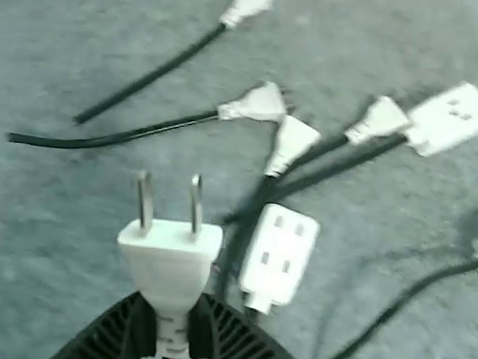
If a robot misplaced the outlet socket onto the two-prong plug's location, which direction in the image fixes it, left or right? right
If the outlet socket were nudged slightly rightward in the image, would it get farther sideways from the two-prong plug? yes
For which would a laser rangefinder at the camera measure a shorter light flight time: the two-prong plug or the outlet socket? the two-prong plug
